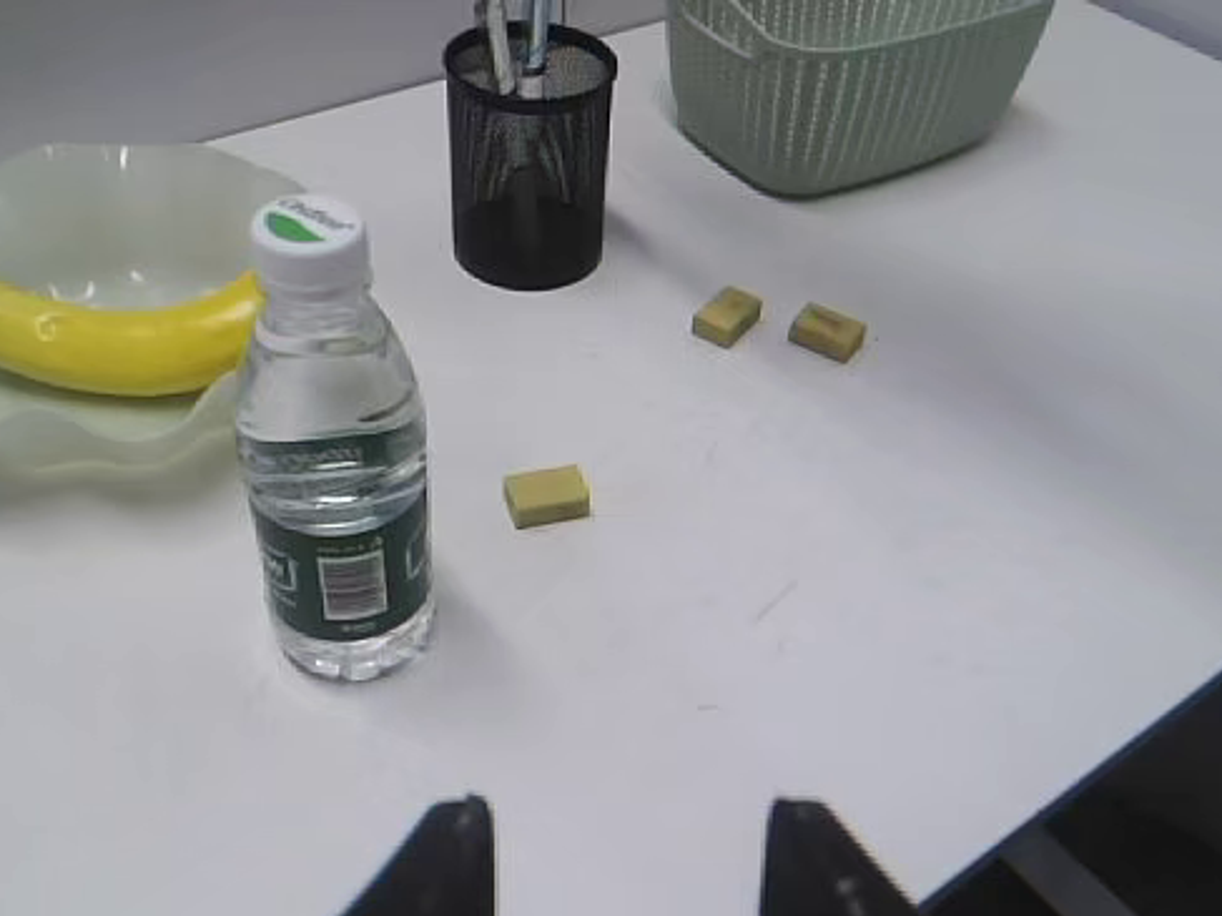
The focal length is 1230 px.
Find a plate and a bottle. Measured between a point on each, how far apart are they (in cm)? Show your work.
Plate: at (33, 422), depth ≈ 46.1 cm
Bottle: at (334, 465), depth ≈ 36.9 cm
Gap in the image plane ≈ 13.2 cm
Depth gap = 46.1 - 36.9 = 9.2 cm
Total distance = sqrt(gap in the image plane^2 + depth gap^2) = sqrt(13.2^2 + 9.2^2) = 16.1 cm
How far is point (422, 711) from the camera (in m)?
0.43
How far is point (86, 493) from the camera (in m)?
0.50
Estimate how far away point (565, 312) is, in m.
0.61
